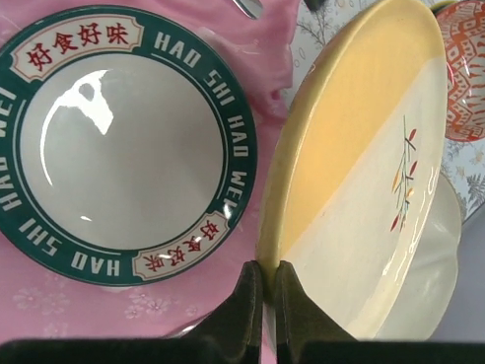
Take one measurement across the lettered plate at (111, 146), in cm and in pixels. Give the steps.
Physical size ≈ 19.5 cm
Edge pixels: (82, 280), (141, 11)
Size in the image = sqrt((141 - 82)^2 + (280 - 11)^2) = 275 px
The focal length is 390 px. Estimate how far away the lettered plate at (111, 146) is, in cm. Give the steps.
Distance = focal length * physical size / size in the image = 390 * 19.5 / 275 = 27.7 cm
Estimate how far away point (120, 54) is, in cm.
27.5
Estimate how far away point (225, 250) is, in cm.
35.5
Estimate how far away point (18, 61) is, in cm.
23.8
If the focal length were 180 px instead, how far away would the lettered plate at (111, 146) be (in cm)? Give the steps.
Distance = focal length * physical size / size in the image = 180 * 19.5 / 275 = 12.8 cm
